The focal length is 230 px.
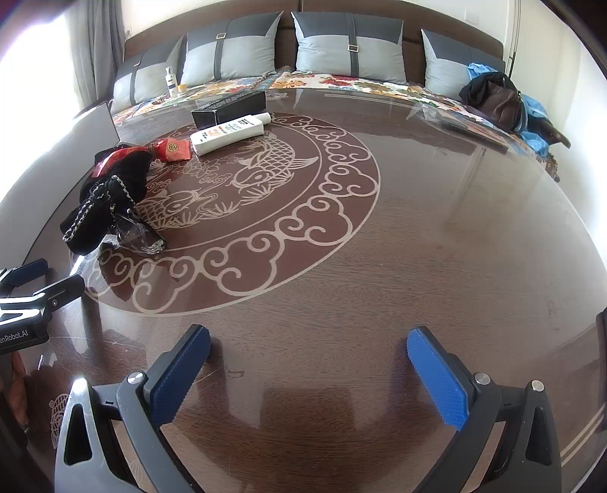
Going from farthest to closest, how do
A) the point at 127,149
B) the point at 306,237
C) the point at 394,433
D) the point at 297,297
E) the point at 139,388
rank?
the point at 127,149 > the point at 306,237 > the point at 297,297 > the point at 394,433 > the point at 139,388

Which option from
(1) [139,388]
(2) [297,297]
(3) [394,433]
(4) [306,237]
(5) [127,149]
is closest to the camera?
(1) [139,388]

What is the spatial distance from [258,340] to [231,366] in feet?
0.066

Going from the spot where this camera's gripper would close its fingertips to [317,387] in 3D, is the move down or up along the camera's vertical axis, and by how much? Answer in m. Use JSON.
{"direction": "down", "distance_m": 0.024}

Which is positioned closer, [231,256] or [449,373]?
[449,373]

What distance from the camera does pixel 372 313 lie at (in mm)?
122

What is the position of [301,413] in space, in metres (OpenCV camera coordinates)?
(-0.002, 0.071, 0.091)

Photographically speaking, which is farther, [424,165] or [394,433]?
[424,165]

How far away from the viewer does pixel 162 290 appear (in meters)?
0.128

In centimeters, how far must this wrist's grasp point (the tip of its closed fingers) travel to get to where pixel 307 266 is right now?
3.4

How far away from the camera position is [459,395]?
0.057 metres

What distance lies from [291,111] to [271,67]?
0.937 meters

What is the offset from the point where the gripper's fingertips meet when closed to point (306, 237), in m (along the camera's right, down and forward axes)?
(-0.002, -0.051, 0.024)

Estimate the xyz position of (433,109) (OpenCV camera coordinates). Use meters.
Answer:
(0.245, -0.294, 0.335)

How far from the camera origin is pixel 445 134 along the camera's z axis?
28.9 cm

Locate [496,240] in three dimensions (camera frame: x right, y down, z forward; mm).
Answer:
(165, -17, 155)

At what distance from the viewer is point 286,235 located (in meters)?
0.155

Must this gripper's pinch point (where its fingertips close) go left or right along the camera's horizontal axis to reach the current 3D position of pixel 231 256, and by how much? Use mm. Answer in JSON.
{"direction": "left", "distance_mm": 49}

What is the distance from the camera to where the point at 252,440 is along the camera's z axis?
0.270 feet

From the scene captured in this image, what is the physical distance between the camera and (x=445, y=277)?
0.134 metres

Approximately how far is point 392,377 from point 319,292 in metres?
0.061

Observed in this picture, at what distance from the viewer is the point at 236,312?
12.2cm

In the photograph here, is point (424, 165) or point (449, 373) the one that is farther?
point (424, 165)

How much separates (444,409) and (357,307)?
72 millimetres

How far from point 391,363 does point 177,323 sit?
119 mm

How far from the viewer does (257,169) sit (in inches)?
7.99

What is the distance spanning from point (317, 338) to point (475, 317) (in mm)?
101
